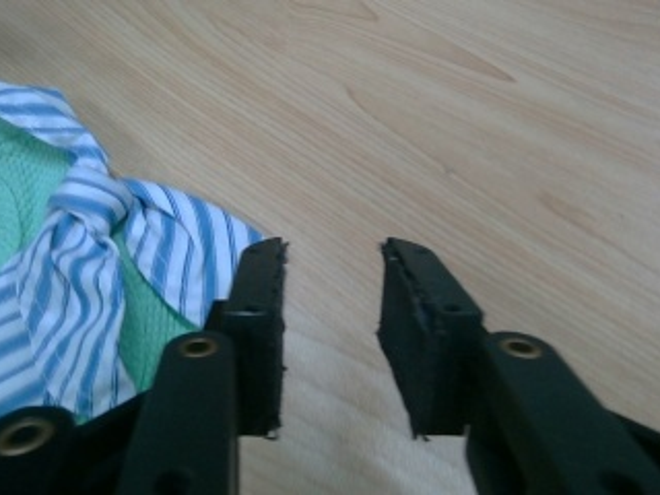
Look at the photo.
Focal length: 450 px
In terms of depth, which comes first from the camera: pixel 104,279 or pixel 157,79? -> pixel 104,279
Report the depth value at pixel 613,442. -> I'd say 5.3 cm.
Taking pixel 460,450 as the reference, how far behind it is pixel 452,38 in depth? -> It's 8.5 cm deeper.
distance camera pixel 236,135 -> Depth: 18.2 cm.
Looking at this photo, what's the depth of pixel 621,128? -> 19.5 cm.
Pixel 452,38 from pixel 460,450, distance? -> Best guess: 18.1 cm.
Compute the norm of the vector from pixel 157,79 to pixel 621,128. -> 20.0 cm or so.
